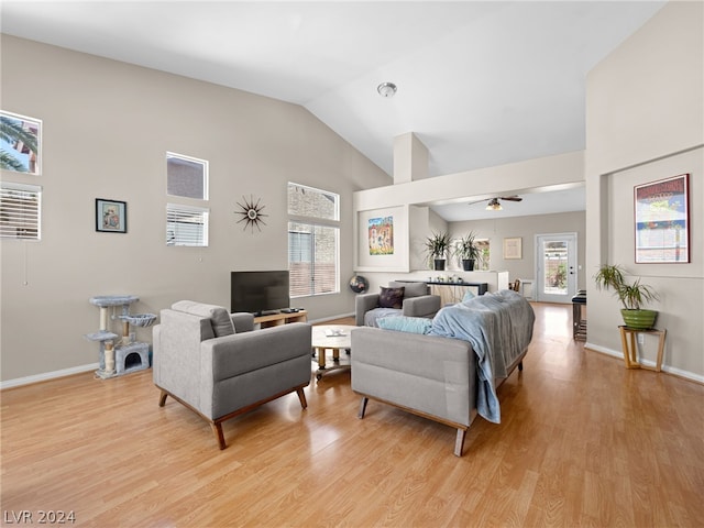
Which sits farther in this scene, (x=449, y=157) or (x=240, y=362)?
(x=449, y=157)

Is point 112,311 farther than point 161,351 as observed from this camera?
Yes

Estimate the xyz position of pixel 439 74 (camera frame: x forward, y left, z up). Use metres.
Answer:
(5.09, -1.34, 2.92)

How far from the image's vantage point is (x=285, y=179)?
610 centimetres

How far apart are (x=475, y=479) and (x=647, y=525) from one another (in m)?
0.78

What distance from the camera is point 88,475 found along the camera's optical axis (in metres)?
1.99

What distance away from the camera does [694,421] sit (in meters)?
2.60

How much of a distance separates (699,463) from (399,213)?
17.8 ft

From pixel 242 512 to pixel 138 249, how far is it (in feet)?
12.1

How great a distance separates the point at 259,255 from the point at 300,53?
10.1 ft

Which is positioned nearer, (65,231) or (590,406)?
(590,406)

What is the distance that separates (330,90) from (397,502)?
5.93 meters

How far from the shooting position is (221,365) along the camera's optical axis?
2.26 meters

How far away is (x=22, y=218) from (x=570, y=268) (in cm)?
1126

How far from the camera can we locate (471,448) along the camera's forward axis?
226 centimetres

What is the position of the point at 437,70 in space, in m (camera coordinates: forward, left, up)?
(5.04, -1.30, 2.94)

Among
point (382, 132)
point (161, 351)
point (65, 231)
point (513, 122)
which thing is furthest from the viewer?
point (382, 132)

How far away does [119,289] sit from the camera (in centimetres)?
412

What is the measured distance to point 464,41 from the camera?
4465 mm

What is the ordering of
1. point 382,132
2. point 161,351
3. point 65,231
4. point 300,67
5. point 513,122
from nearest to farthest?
point 161,351 < point 65,231 < point 300,67 < point 513,122 < point 382,132

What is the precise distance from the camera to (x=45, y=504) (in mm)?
1760

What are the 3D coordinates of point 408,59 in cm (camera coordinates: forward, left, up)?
(493, -84, 303)

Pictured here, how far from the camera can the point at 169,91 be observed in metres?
4.58
